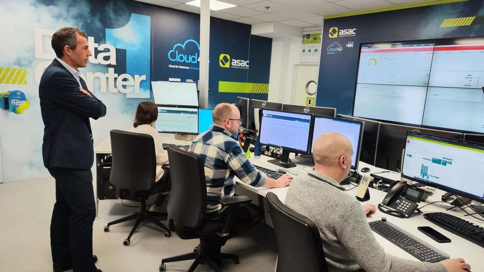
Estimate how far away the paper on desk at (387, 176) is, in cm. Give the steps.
Endpoints: (370, 173), (401, 178)
Actual size ~ 26.3 cm
Size in the image = sqrt((401 - 370)**2 + (178 - 173)**2) = 31 px
Focal length ~ 310 px
Distance from the camera = focal length * actual size / size in the image = 310 * 26.3 / 31 = 263.0 cm
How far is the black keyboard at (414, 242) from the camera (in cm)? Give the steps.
Endpoints: (371, 221), (440, 261)
Actual size ~ 38.7 cm
Size in the image = sqrt((440 - 371)**2 + (261 - 221)**2) = 80 px
Distance from the camera = focal length * actual size / size in the image = 310 * 38.7 / 80 = 150.0 cm
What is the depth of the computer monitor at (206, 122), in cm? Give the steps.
Endpoints: (201, 108), (201, 133)
Actual size ~ 28.7 cm
Size in the image = 133 - 108 = 25 px
Distance from the camera = focal length * actual size / size in the image = 310 * 28.7 / 25 = 355.9 cm
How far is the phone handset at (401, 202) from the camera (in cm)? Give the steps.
Endpoints: (377, 205), (418, 205)
Actual size ~ 25.5 cm
Size in the image = 418 - 377 = 41 px
Distance from the camera = focal length * actual size / size in the image = 310 * 25.5 / 41 = 192.8 cm
